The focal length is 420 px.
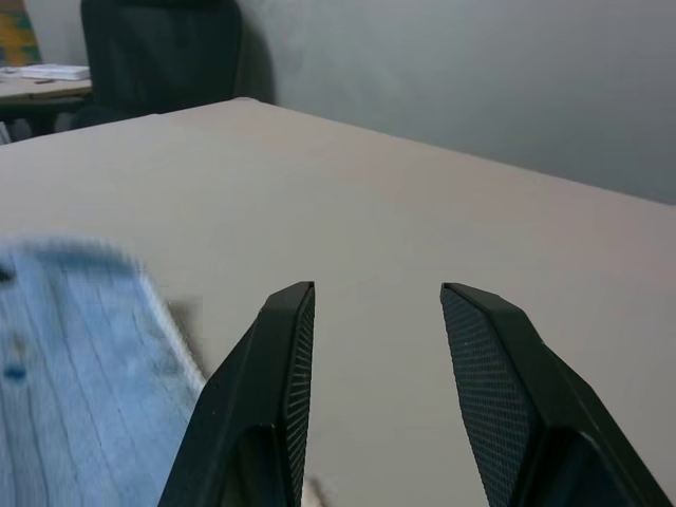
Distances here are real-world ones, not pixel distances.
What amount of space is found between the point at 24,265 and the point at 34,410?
5.45 inches

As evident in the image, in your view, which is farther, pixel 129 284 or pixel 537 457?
pixel 129 284

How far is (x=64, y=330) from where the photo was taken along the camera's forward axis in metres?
0.236

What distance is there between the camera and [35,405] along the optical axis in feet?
0.634

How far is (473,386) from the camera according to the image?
0.081 metres

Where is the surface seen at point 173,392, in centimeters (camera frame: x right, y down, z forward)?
(-7.8, 6.9, 20.4)

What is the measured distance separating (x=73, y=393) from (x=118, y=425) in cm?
3.4

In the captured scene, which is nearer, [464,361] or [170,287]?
[464,361]

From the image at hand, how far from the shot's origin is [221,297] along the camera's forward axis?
277 millimetres

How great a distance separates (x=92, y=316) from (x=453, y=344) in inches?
9.05

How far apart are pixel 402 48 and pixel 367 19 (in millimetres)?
92

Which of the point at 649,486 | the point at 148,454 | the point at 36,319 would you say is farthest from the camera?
the point at 36,319

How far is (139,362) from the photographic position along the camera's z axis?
0.717 feet

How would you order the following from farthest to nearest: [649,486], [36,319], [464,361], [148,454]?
[36,319]
[148,454]
[464,361]
[649,486]

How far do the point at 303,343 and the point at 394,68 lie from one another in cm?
83.8

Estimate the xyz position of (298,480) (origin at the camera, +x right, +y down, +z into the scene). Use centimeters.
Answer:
(-0.6, 3.7, 6.8)

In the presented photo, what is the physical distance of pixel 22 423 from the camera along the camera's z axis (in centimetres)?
18.5

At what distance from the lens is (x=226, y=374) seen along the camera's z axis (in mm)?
67

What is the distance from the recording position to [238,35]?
0.939 metres

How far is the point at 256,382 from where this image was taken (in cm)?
6.3

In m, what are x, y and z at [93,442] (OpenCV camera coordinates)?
(-0.104, 0.082, 0.179)

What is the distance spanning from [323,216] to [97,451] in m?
0.265

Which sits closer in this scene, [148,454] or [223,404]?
[223,404]
